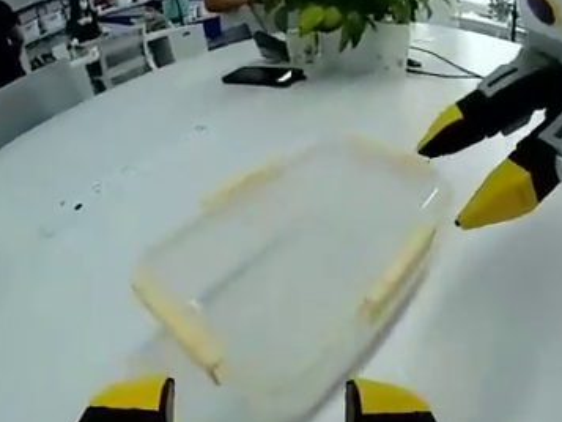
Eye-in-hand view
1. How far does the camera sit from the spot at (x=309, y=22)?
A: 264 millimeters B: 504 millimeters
B
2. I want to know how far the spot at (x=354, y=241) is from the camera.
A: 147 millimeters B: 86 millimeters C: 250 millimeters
C
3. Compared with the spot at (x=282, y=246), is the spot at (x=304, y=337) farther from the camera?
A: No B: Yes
A
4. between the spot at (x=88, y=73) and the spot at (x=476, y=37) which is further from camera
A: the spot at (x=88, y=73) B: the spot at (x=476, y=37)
A
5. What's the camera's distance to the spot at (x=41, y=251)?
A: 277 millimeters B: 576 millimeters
A
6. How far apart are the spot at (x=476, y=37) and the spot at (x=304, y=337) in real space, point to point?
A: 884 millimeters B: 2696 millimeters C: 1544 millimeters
C
